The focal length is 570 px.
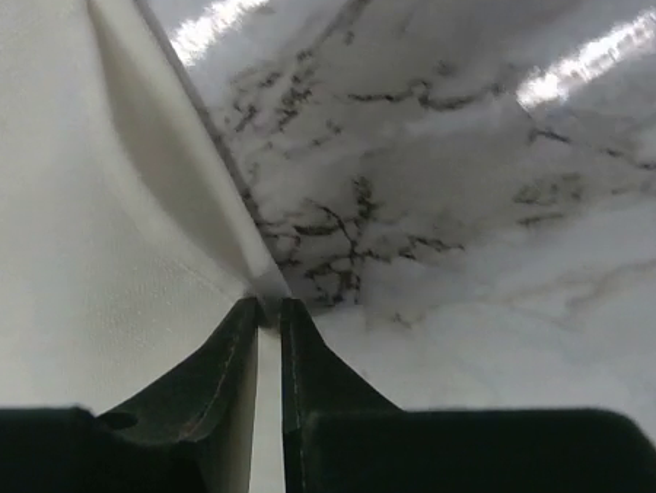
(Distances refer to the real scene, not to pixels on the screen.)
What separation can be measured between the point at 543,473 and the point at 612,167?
10.6cm

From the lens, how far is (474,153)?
0.407 ft

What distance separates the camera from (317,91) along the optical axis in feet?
0.397

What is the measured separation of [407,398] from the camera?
6.41 inches

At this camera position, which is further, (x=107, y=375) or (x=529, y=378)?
(x=107, y=375)

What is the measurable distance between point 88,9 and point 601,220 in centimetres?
12.0

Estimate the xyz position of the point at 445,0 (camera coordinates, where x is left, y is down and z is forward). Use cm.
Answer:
(-2.2, -4.7, 10.9)

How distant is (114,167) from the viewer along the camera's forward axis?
14.0cm

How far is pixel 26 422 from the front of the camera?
35mm

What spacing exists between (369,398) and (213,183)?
0.234 feet

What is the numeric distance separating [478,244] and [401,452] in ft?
0.353

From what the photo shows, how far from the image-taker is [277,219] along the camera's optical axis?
13.8cm

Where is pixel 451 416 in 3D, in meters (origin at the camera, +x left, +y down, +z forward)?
(-0.007, 0.010, 0.034)

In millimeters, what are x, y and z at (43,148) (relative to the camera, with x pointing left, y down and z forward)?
(72, -25, 140)

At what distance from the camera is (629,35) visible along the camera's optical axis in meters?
0.109

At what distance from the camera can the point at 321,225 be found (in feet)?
0.452

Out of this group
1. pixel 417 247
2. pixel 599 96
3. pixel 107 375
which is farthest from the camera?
pixel 107 375

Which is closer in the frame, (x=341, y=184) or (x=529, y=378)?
(x=341, y=184)

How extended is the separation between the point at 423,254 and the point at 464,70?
0.144 ft

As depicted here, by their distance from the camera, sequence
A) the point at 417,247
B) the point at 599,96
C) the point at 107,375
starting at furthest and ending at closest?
the point at 107,375
the point at 417,247
the point at 599,96

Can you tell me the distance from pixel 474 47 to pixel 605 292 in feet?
0.218

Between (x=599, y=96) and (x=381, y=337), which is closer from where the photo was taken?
(x=599, y=96)

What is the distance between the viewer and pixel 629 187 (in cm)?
12.4
